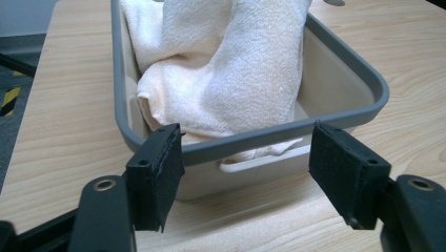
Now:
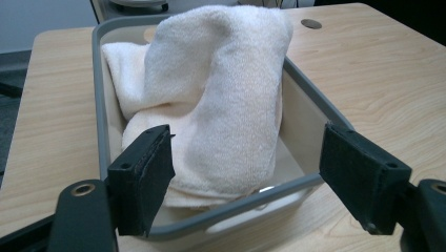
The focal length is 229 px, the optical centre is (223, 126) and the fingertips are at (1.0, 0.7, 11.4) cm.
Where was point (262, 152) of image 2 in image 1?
[282, 95]
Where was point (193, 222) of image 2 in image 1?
[209, 145]
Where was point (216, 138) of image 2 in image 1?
[234, 76]
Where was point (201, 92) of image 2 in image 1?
[219, 41]
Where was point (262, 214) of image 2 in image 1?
[279, 160]
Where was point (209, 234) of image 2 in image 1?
[224, 172]
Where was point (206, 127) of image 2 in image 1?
[225, 68]
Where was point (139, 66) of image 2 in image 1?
[157, 18]
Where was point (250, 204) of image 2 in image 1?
[267, 136]
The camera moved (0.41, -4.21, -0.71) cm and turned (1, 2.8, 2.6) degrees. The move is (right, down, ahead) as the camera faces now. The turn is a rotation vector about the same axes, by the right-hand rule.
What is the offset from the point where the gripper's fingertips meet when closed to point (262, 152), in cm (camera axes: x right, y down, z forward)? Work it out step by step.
Match in image 1: (282, 95)
Lens distortion: small
Corrected for the turn = (282, 95) rotated by (-1, -2.8, -2.6) degrees = (269, 97)
Parallax in y = 97 - 152 = -55 px
Pixels from centre = 97 - 126 = -29 px
Depth = (focal length * move down - pixels from centre * move ahead) / parallax = (229 * (-4.21) - (-29) * (-0.71)) / (-55) = (-964.09 - 20.59) / (-55) = -984.68 / (-55) = 17.9 cm
Right of the camera = (x - centre x) * depth / focal length = (262 - 223) * 17.9 / 229 = 3.0 cm
Down from the camera = (y - centre y) * depth / focal length = (152 - 126) * 17.9 / 229 = 2.0 cm
From the fingertips = (right, down, depth) - fingertips = (3.0, 2.0, 17.9) - (1.0, 0.7, 11.4) = (2.0, 1.3, 6.5) cm
Would closing now pinch that exact spot? no
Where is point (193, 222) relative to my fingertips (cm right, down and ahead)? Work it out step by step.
Match in image 1: (209, 145)
Lens distortion: small
Corrected for the turn = (209, 145) rotated by (-1, -2.8, -2.6) degrees = (199, 150)
Parallax in y = 150 - 222 = -72 px
Pixels from centre = 150 - 126 = 24 px
Depth = (focal length * move down - pixels from centre * move ahead) / parallax = (229 * (-4.21) - 24 * (-0.71)) / (-72) = (-964.09 - (-17.04)) / (-72) = -947.05 / (-72) = 13.2 cm
Right of the camera = (x - centre x) * depth / focal length = (193 - 223) * 13.2 / 229 = -1.7 cm
Down from the camera = (y - centre y) * depth / focal length = (222 - 126) * 13.2 / 229 = 5.5 cm
From the fingertips = (right, down, depth) - fingertips = (-1.7, 5.5, 13.2) - (1.0, 0.7, 11.4) = (-2.7, 4.8, 1.8) cm
Would closing now pinch that exact spot? no
